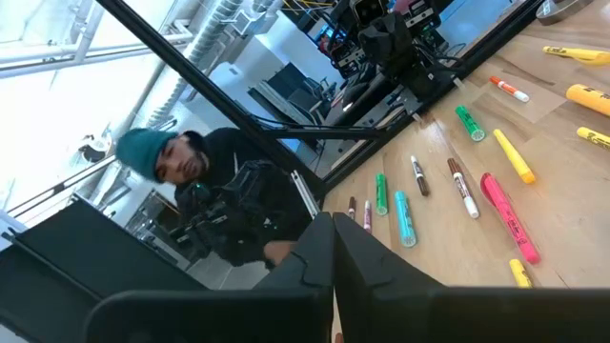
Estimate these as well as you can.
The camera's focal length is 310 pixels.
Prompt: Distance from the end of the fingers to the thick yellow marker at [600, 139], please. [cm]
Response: 32.0cm

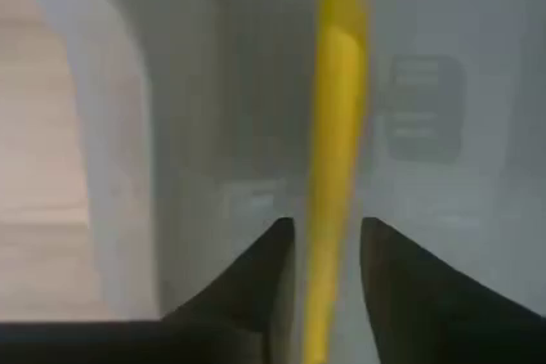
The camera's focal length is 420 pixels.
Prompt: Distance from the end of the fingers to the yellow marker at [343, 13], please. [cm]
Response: 6.0cm

